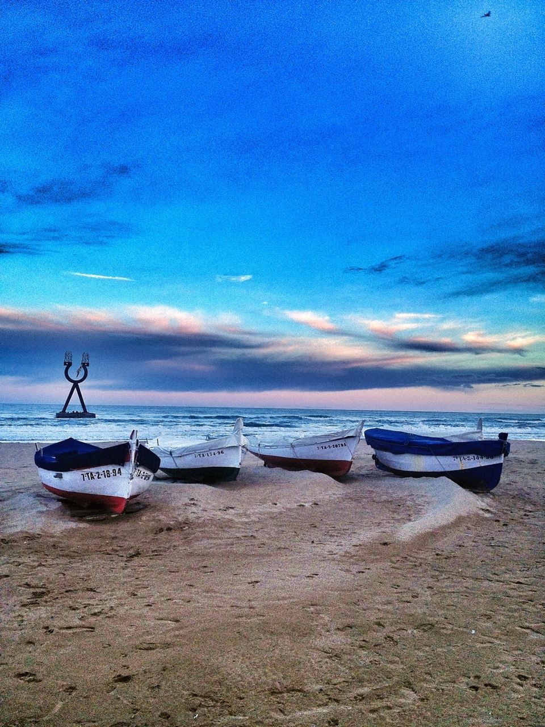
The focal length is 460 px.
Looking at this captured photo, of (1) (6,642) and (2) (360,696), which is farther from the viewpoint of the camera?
(1) (6,642)

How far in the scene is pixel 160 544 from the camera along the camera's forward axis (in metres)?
7.45

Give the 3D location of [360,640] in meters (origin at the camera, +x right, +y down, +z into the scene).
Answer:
(0.81, 2.55, 4.26)

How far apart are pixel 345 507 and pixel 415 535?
2.53 meters

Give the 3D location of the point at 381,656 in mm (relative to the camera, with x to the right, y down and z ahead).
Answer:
(939, 2533, 3988)

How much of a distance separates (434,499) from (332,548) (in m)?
4.34

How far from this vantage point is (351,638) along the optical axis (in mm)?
4305

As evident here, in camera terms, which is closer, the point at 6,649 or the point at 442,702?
the point at 442,702

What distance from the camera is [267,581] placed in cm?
574

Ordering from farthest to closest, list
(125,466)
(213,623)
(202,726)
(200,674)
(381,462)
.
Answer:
(381,462) → (125,466) → (213,623) → (200,674) → (202,726)

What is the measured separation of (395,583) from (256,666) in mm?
2502

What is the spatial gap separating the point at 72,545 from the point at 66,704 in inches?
168

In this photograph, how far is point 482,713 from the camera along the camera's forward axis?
130 inches

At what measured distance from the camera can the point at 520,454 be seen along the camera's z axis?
21406 mm

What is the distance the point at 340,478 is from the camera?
555 inches

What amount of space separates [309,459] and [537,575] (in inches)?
324

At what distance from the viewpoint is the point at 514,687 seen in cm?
359

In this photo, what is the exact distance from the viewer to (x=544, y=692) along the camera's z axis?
354 cm

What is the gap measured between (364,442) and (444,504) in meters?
17.2

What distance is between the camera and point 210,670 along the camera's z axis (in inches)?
148

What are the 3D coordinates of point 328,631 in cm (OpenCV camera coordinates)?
(54, 257, 443)

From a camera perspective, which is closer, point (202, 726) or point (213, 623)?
point (202, 726)

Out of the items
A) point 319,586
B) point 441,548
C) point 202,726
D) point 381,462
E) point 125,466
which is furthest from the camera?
point 381,462
